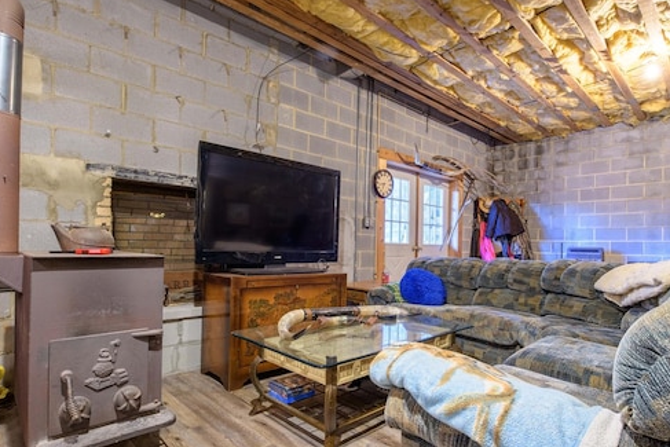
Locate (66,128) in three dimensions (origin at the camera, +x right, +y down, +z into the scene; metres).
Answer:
(-1.58, -0.55, 2.40)

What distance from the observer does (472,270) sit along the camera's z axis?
10.5 ft

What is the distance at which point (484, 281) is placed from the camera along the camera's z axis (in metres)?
3.10

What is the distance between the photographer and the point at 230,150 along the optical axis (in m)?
2.75

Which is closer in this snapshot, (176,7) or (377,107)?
(176,7)

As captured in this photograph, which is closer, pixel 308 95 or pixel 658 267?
pixel 658 267

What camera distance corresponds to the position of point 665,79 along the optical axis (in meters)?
3.66

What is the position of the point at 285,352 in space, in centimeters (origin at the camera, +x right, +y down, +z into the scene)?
(-23, 60, 178)

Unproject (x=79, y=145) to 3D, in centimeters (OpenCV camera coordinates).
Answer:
(-154, -46, 244)

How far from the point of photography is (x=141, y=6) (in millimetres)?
2720

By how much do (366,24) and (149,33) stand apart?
1511 mm

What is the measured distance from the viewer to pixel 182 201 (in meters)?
3.06

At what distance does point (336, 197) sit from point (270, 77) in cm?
113

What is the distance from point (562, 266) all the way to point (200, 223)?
8.32ft

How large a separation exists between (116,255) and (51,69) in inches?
57.1

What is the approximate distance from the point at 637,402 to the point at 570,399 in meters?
0.18

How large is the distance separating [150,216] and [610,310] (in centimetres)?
321

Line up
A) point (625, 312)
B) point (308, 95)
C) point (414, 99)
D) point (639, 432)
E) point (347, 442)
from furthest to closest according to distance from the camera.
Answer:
1. point (414, 99)
2. point (308, 95)
3. point (625, 312)
4. point (347, 442)
5. point (639, 432)

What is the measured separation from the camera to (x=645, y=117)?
15.3 feet

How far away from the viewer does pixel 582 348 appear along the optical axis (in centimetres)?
178

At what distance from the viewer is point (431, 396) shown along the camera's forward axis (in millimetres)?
893

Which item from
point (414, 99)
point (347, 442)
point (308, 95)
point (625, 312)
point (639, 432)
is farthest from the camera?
point (414, 99)

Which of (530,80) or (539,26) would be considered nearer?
(539,26)
